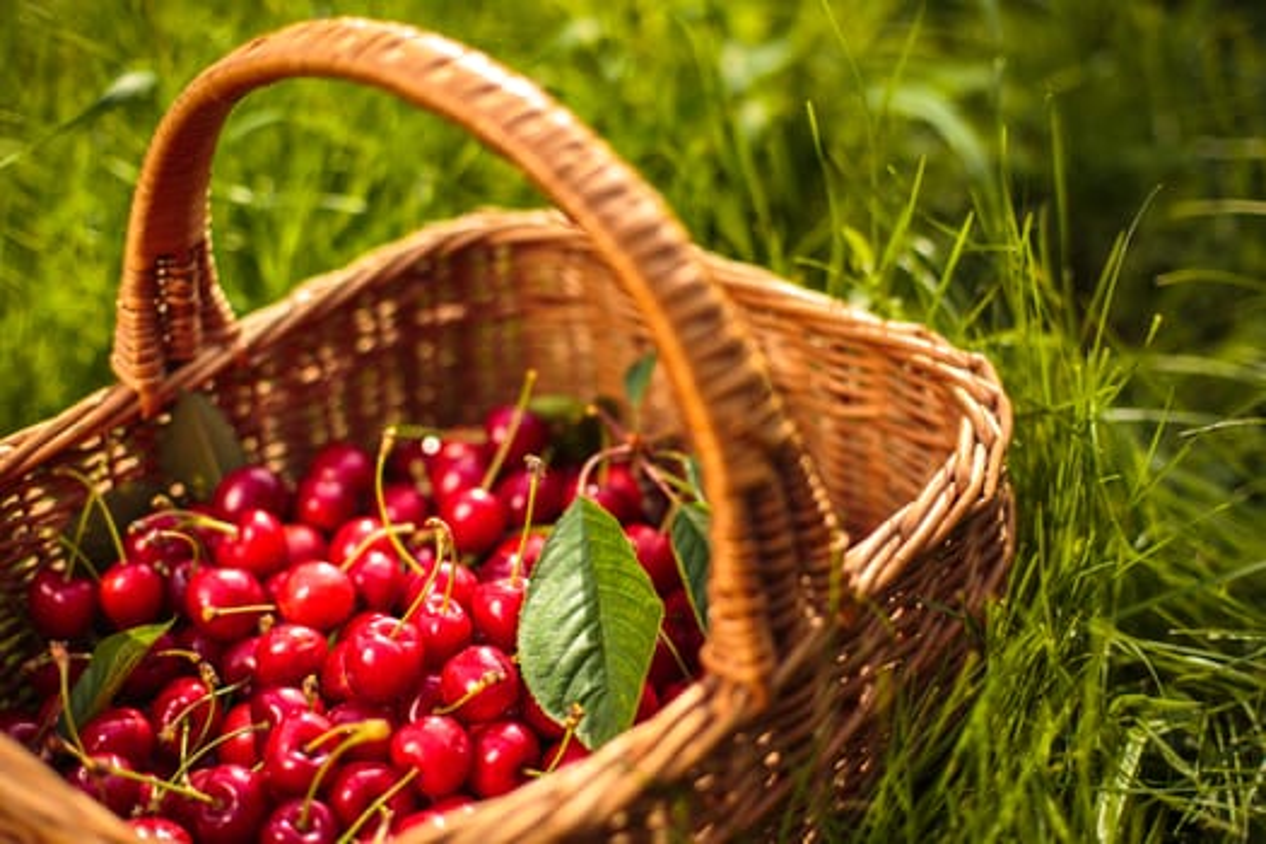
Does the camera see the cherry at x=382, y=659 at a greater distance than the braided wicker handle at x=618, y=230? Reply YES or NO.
YES.

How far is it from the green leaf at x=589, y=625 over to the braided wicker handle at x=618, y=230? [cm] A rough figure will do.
11 centimeters.

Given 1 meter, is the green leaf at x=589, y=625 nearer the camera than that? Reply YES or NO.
YES.

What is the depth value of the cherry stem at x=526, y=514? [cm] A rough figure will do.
64 centimeters.

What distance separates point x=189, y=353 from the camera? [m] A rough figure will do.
0.66 meters.

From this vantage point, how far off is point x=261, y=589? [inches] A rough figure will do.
25 inches.

